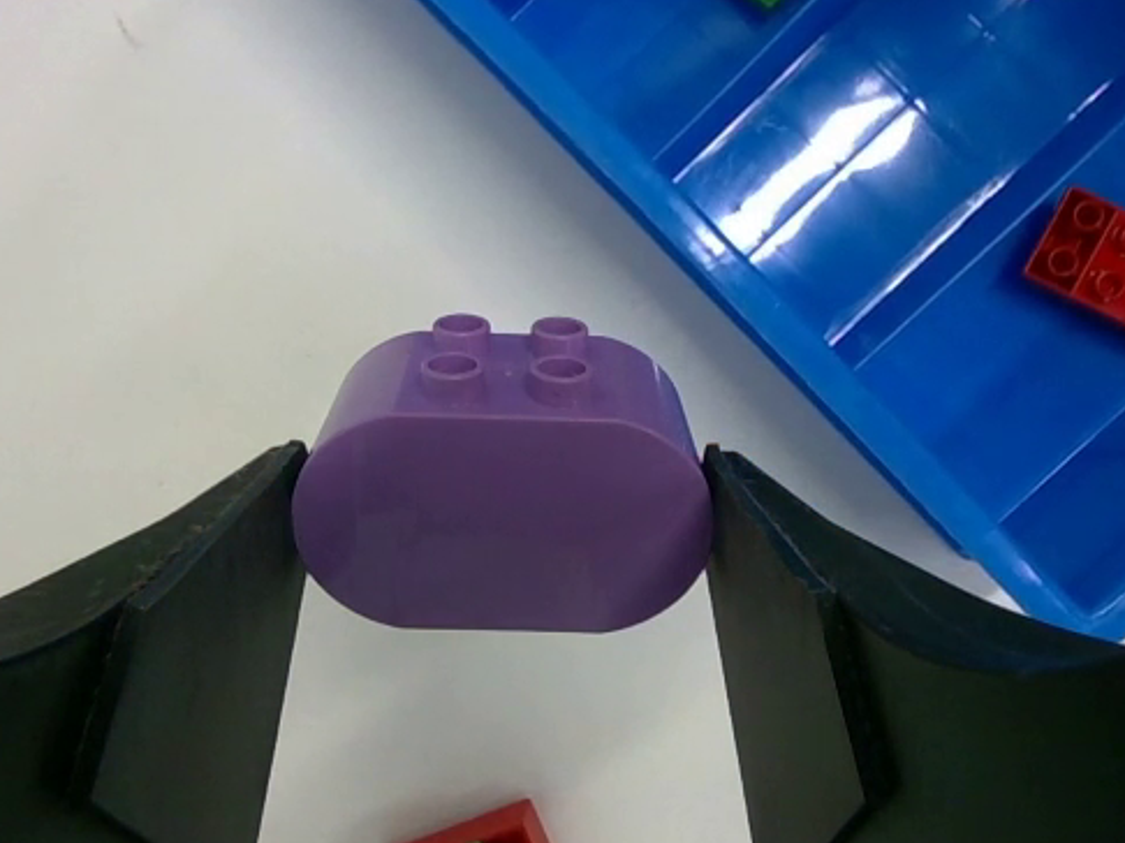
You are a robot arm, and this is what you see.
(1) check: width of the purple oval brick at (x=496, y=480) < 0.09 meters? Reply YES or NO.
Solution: YES
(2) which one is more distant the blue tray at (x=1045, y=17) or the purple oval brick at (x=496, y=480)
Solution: The blue tray
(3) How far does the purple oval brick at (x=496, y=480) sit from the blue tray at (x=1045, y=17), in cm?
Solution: 27.7 centimeters
